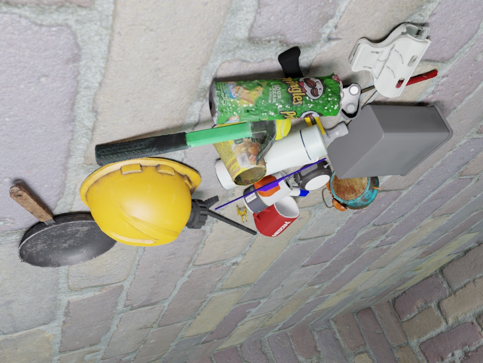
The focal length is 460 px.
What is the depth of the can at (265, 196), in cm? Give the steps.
Edge pixels: (244, 204), (287, 179)
Actual size across the line of sight ≈ 12.1 cm
Apparent size = √((287 − 244)² + (204 − 179)²) = 50 px
Distance from the camera = focal length × actual size ÷ apparent size = 460 × 12.1 ÷ 50 = 111.3 cm
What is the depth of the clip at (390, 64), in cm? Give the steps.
Edge pixels: (423, 26), (384, 96)
Actual size across the line of sight ≈ 14.7 cm
Apparent size = √((423 − 384)² + (96 − 26)²) = 80 px
Distance from the camera = focal length × actual size ÷ apparent size = 460 × 14.7 ÷ 80 = 84.5 cm
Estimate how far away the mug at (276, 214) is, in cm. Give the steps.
Edge pixels: (256, 228), (298, 207)
Actual size across the line of sight ≈ 12.5 cm
Apparent size = √((298 − 256)² + (228 − 207)²) = 47 px
Distance from the camera = focal length × actual size ÷ apparent size = 460 × 12.5 ÷ 47 = 122.3 cm
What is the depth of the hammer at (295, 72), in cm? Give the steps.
Edge pixels: (282, 52), (334, 139)
Actual size across the line of sight ≈ 19.9 cm
Apparent size = √((334 − 282)² + (139 − 52)²) = 101 px
Distance from the camera = focal length × actual size ÷ apparent size = 460 × 19.9 ÷ 101 = 90.6 cm
